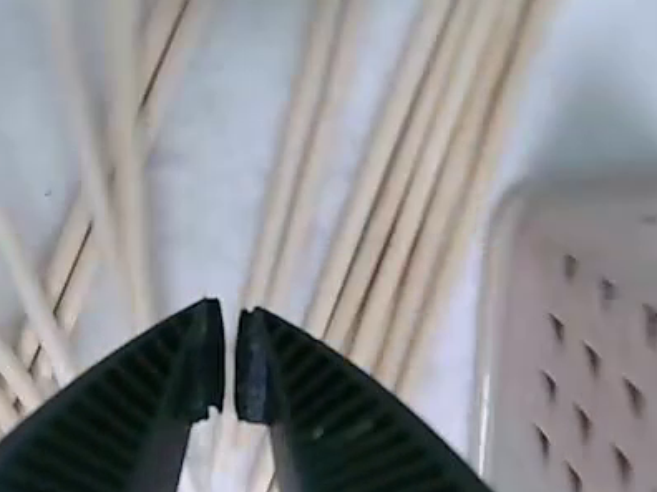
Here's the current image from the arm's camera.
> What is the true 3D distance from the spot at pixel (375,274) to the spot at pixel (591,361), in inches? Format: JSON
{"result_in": 2.2}
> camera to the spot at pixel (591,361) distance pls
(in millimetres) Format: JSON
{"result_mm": 172}
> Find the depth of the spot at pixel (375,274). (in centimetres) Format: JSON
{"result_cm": 19.8}
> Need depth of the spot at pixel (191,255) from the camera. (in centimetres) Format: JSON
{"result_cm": 18.6}
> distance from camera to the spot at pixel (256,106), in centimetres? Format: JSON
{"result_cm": 17.6}
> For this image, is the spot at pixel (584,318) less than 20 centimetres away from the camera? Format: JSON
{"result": true}
